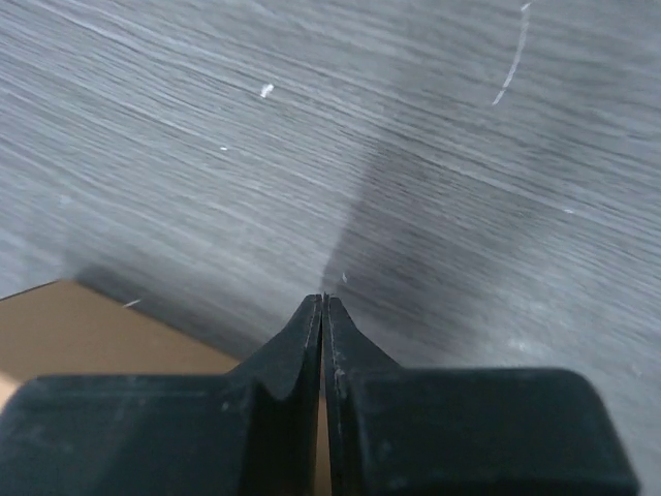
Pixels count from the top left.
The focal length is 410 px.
the spot at pixel (275, 43) z-depth: 144 millimetres
real distance the spot at pixel (39, 145) to the spot at pixel (470, 339): 205 millimetres
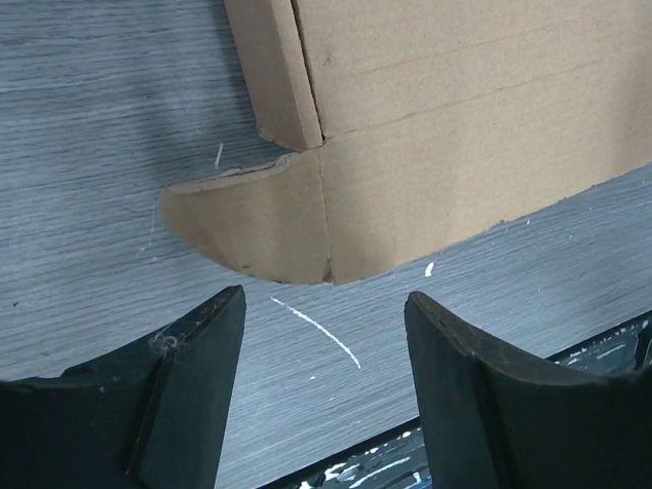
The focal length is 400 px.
the spot at pixel (175, 374) z-depth: 83 millimetres
real distance the spot at pixel (175, 374) to the spot at pixel (270, 191): 58 millimetres
